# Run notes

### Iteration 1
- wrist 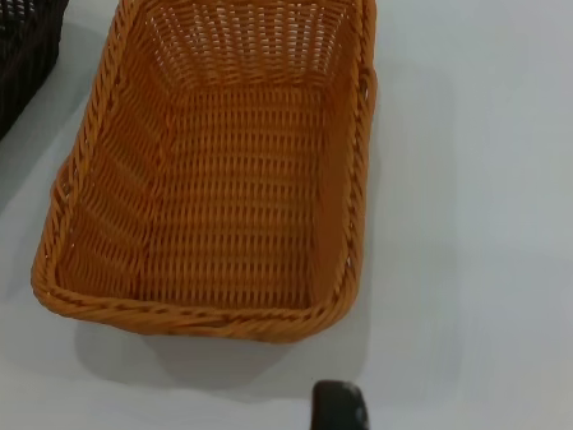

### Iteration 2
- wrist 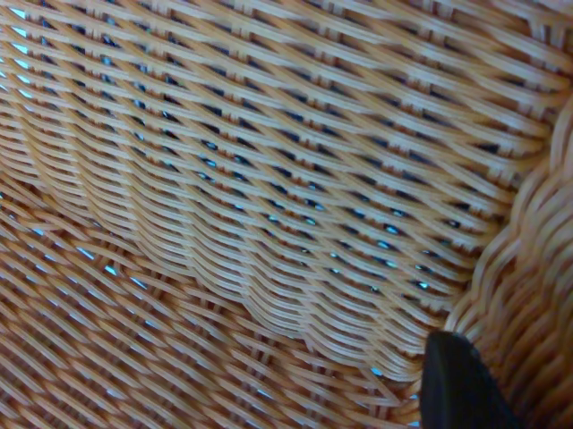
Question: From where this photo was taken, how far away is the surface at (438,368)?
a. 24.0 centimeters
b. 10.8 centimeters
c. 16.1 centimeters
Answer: b

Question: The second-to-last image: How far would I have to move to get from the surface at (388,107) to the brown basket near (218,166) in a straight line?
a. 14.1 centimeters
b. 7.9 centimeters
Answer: a

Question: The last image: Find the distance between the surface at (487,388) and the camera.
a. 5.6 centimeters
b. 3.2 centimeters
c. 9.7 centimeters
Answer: c

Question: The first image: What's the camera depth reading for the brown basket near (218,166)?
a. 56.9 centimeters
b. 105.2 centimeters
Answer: a

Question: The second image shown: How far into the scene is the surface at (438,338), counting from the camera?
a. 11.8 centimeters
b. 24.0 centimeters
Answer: a

